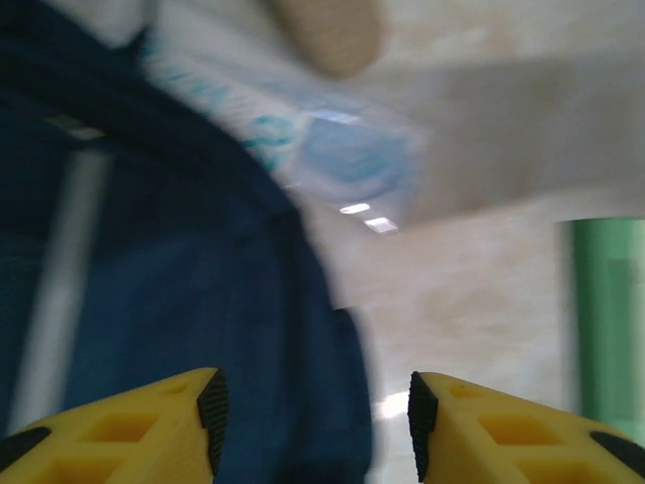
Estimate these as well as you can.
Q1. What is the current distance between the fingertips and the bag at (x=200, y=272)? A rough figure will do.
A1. About 158 millimetres

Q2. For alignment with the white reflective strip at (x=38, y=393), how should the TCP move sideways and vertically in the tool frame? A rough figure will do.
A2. 145 millimetres to the left and 87 millimetres down

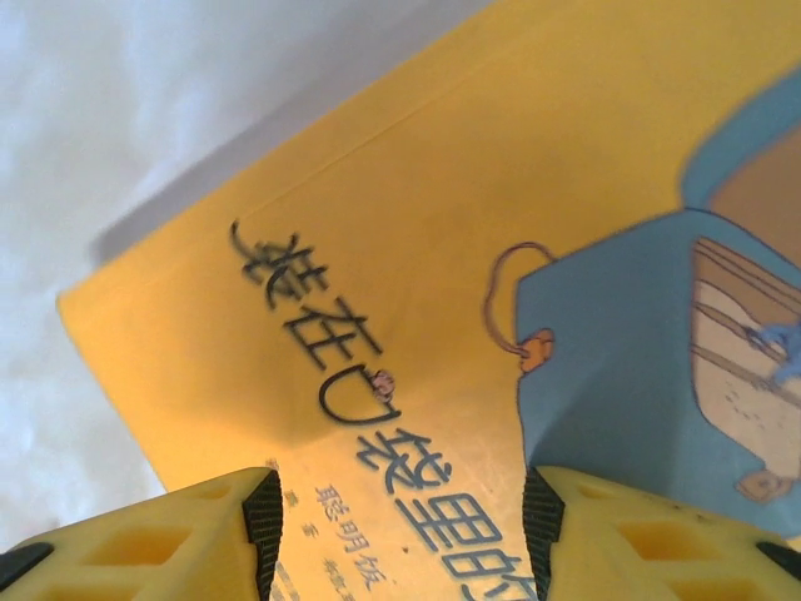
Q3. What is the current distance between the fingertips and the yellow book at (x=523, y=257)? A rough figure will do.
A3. About 49 millimetres

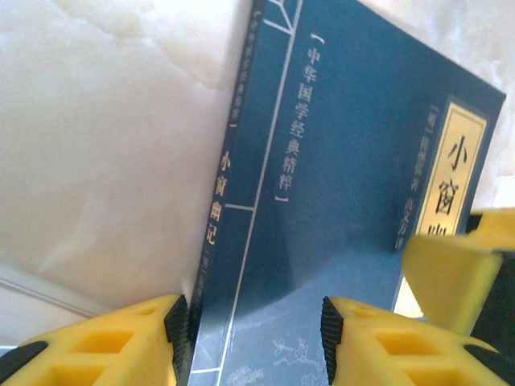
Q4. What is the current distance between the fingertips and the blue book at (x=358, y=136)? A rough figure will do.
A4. About 64 millimetres

